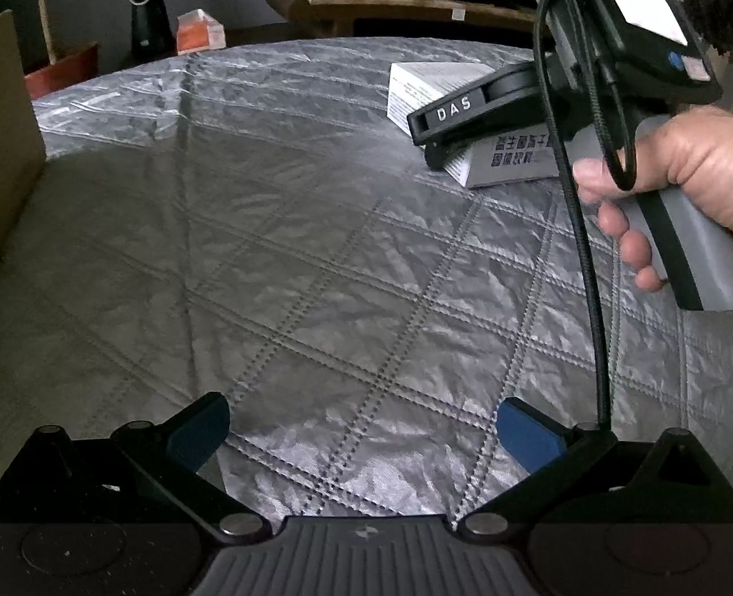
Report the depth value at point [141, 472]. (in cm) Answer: About 7.1 cm
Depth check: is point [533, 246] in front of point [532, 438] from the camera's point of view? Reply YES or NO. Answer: NO
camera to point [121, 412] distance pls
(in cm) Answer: About 14.6 cm
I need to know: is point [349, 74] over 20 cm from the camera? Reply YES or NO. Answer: YES
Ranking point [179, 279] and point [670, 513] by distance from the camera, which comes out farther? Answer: Point [179, 279]
